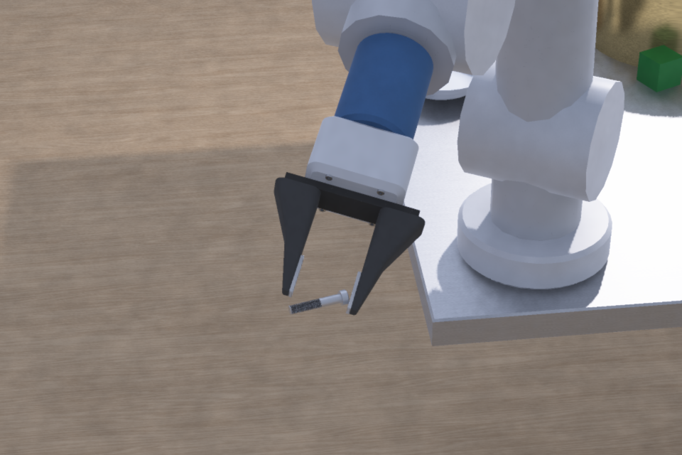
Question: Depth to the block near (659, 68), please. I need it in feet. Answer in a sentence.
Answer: From the viewpoint of this photo, the block near (659, 68) is 5.0 feet away.

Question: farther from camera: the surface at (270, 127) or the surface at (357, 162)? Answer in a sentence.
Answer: Checking the surface at (270, 127) against the surface at (357, 162), the farther from the camera turns out to be the surface at (270, 127).

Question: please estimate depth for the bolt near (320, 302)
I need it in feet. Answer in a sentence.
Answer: The z-distance from the camera to the bolt near (320, 302) is 2.8 feet.

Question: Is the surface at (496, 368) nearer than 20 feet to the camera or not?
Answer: yep

